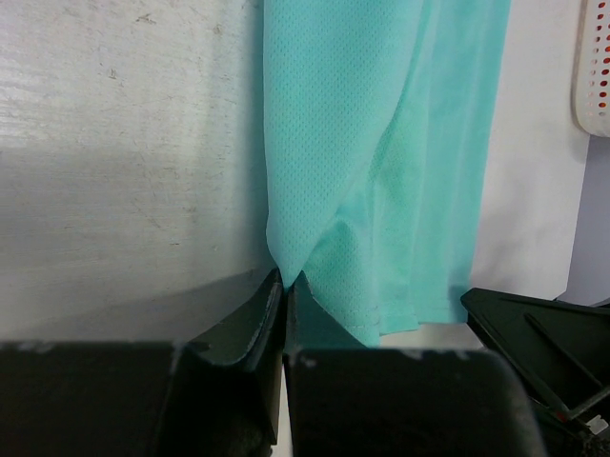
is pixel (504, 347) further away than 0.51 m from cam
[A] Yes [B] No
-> B
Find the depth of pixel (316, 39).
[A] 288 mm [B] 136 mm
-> B
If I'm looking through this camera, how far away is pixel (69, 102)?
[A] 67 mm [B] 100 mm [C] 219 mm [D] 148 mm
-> B
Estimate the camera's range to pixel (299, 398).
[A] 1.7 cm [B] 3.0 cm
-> B
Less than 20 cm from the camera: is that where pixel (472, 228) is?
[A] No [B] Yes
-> A
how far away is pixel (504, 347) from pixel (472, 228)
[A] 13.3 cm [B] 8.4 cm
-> B
